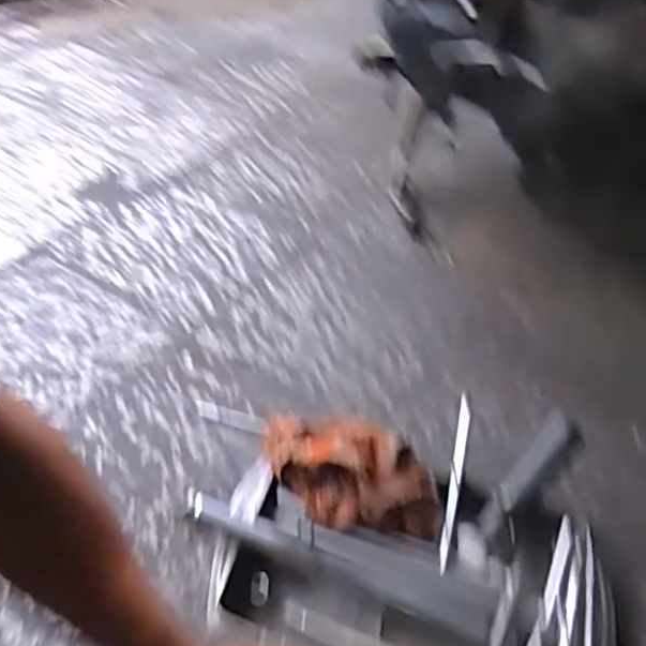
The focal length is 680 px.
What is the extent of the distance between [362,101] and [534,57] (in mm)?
599

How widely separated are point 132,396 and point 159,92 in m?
0.838

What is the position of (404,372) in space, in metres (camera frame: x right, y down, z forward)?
(0.106, 0.064, 0.889)

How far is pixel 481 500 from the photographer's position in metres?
0.703

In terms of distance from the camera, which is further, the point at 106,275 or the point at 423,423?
the point at 106,275

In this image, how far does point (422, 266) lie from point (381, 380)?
25.4 centimetres

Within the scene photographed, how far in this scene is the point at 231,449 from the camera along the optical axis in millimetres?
766

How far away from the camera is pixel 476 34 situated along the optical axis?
95.9cm

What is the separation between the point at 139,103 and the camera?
1.396m

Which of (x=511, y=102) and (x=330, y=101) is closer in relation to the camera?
(x=511, y=102)

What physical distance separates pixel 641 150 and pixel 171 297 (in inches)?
28.47

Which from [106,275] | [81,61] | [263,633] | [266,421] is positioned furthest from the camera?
[81,61]

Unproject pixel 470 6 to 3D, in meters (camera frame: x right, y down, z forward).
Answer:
(0.195, -0.418, 0.918)

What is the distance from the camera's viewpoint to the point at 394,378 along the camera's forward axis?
0.882 m

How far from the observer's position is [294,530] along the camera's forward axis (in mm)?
690

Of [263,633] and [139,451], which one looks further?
[139,451]

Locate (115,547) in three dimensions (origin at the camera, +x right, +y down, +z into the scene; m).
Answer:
(-0.129, 0.140, 0.417)

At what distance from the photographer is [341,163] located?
1.255 m

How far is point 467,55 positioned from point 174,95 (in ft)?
2.264

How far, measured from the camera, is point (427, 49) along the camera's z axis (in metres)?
0.975

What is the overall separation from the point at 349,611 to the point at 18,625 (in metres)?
0.303

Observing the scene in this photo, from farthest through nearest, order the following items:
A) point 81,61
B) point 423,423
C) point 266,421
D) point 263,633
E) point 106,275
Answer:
point 81,61, point 106,275, point 423,423, point 266,421, point 263,633

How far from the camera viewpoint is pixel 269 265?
3.418 feet
